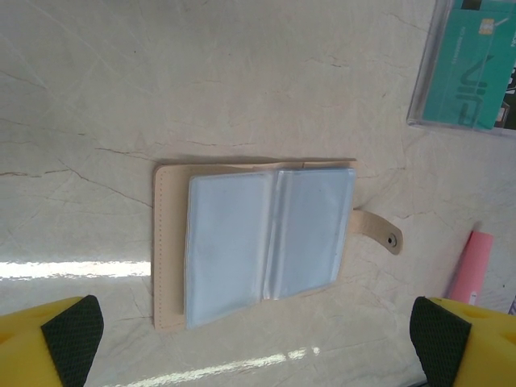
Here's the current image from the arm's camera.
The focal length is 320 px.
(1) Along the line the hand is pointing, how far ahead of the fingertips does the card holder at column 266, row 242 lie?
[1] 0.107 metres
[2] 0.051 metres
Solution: [1]
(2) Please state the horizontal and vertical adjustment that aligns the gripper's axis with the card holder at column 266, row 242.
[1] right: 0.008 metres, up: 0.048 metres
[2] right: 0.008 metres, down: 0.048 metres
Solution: [2]
